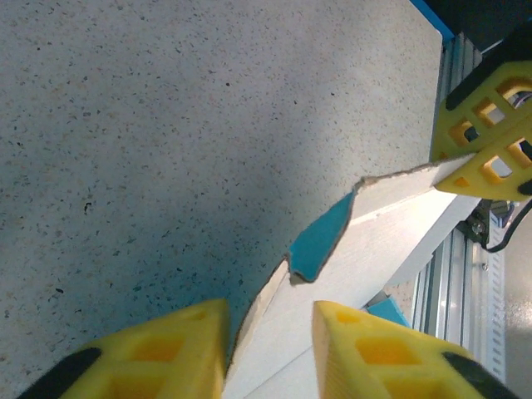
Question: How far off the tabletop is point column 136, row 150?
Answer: around 0.0cm

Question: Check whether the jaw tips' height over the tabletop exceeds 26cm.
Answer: no

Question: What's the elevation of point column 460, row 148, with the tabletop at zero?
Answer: around 16.5cm

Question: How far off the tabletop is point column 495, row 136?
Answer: around 17.9cm

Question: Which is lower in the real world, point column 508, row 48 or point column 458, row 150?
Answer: point column 458, row 150

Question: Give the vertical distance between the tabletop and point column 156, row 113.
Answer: around 0.0cm

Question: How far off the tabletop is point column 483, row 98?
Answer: around 18.1cm

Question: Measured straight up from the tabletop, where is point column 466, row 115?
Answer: around 17.3cm

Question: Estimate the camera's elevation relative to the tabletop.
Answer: around 22.8cm

